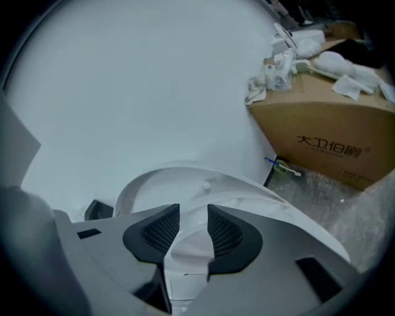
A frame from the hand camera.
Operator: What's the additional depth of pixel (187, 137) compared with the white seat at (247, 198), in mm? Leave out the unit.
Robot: 90
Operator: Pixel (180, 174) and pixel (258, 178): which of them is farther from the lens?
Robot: pixel (258, 178)
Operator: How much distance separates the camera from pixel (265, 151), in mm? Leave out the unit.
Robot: 577
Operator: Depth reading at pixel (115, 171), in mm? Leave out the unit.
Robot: 270
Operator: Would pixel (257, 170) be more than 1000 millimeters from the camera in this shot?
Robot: No
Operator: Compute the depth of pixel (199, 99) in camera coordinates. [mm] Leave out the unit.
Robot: 322
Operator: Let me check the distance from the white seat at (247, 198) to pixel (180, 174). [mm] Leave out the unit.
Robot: 218
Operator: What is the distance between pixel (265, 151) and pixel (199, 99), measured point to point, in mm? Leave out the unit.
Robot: 574
